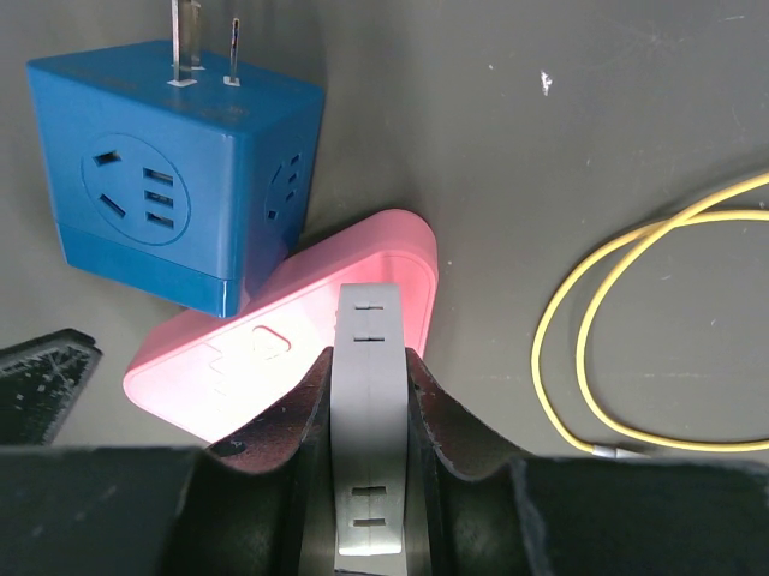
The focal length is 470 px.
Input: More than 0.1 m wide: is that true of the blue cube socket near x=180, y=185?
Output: no
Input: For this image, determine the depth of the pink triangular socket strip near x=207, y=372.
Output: 0.178 m.
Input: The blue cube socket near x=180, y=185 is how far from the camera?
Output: Roughly 0.119 m from the viewpoint.
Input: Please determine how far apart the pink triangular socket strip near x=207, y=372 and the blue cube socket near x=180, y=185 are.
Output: Somewhere around 0.084 m.
